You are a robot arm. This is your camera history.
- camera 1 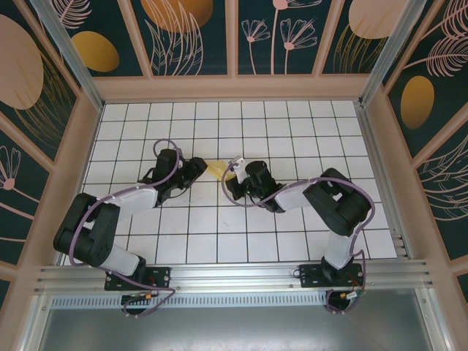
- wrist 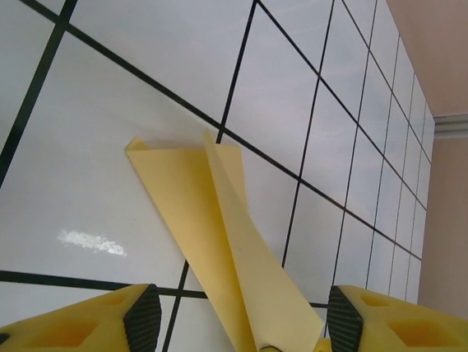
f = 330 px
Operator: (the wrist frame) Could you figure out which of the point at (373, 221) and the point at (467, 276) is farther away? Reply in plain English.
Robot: I'd go with the point at (467, 276).
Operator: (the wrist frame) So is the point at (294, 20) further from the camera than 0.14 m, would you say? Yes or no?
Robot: Yes.
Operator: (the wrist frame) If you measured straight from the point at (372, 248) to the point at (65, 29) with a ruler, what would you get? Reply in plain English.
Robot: Estimated: 0.400 m.
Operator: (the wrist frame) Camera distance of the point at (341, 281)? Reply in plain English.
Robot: The depth is 0.342 m.
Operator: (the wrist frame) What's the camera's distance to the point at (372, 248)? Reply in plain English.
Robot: It's 0.410 m away.
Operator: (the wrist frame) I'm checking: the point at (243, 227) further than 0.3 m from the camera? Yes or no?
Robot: No.
